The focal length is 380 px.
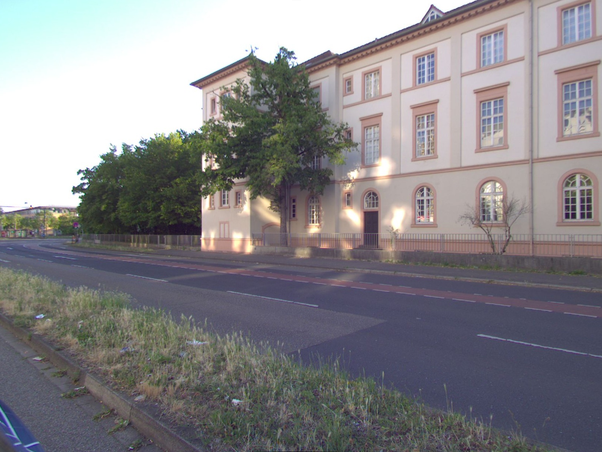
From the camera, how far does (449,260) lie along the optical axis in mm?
16235

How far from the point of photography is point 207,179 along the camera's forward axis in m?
23.2

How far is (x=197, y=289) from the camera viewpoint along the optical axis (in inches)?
395

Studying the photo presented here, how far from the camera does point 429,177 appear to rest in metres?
21.2

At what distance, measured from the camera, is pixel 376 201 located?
2380 centimetres

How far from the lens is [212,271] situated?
15520 millimetres

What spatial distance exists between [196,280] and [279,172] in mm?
9234

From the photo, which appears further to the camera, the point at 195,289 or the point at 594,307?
the point at 195,289

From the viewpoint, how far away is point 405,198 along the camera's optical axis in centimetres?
2214

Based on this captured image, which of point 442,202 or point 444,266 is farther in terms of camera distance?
point 442,202

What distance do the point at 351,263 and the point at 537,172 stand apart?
960 centimetres

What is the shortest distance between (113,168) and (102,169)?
1.04m

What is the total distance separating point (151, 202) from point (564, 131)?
30443 millimetres

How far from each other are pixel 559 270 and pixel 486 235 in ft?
18.5

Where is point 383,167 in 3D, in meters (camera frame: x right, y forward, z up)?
(5.11, 23.26, 3.49)

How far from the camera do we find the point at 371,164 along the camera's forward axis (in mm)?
23918

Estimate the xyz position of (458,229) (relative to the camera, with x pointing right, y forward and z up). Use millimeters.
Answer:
(8404, 20035, -208)

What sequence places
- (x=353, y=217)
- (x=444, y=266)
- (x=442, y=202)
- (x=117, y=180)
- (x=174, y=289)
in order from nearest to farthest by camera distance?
(x=174, y=289) → (x=444, y=266) → (x=442, y=202) → (x=353, y=217) → (x=117, y=180)

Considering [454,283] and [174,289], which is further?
[454,283]

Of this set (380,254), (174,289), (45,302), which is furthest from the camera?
(380,254)

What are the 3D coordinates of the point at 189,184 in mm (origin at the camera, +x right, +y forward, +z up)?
(-9992, 33400, 3649)

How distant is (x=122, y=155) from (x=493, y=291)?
39681 mm

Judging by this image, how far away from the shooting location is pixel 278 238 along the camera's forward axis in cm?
2713
